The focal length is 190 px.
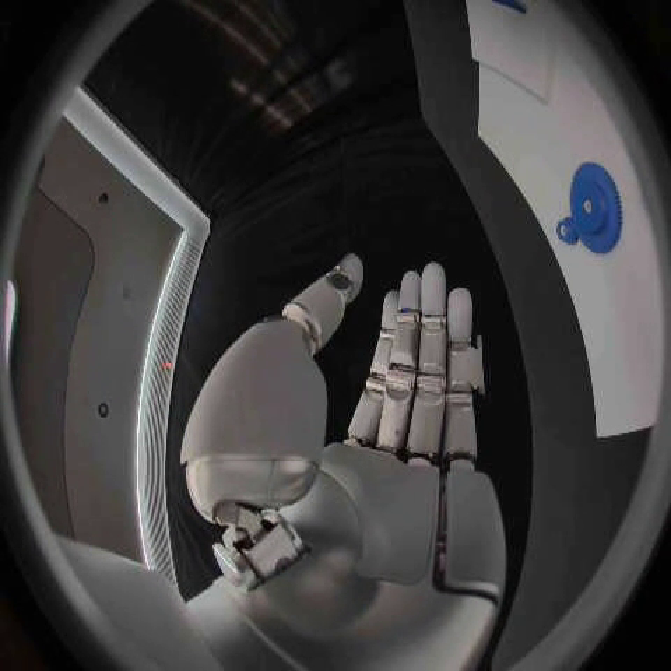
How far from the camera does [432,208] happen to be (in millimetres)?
619

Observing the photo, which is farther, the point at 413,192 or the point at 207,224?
the point at 207,224

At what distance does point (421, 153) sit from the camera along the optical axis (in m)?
0.69

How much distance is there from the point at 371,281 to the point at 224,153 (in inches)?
47.81

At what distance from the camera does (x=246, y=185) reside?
3.724 ft

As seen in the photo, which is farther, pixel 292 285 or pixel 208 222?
pixel 208 222

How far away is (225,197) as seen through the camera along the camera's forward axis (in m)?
1.19

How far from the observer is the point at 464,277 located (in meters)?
0.53

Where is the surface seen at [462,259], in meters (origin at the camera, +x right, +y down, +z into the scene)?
(0.416, -0.208, 0.543)

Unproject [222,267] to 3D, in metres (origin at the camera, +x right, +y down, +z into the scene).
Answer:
(-0.737, -0.351, 1.057)

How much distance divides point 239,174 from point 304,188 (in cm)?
58.8

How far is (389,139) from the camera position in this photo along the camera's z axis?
77.8 centimetres

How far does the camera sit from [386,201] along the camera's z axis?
70.0 cm

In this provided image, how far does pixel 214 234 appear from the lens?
1.24 meters

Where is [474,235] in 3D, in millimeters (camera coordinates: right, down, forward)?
(484, -287, 539)

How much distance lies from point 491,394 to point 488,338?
0.14 meters

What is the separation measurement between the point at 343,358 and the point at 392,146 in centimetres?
87.9

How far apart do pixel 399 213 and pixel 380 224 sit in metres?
0.08

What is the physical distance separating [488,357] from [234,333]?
1.04 m

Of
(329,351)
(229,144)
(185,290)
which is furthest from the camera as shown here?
(185,290)

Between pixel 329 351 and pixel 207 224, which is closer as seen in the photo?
pixel 329 351

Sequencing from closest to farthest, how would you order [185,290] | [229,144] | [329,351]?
[329,351] → [229,144] → [185,290]

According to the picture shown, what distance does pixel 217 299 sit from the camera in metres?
1.00
